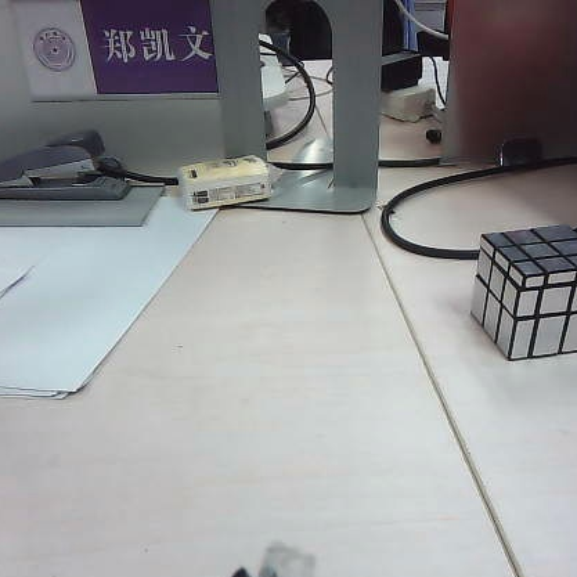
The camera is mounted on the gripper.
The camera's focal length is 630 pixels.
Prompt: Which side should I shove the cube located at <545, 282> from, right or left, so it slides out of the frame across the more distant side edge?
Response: Right

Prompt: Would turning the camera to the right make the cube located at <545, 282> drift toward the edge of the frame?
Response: No

